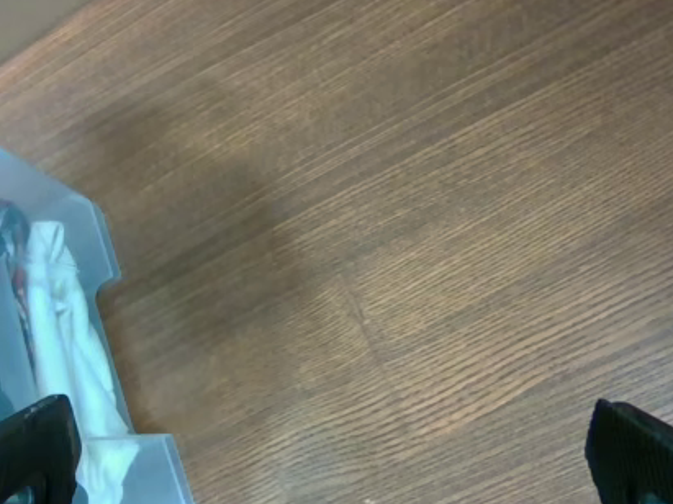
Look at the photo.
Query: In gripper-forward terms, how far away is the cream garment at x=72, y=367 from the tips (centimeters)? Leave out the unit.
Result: 14.8
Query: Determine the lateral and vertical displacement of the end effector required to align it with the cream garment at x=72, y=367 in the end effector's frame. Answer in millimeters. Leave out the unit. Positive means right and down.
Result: [-143, 109]
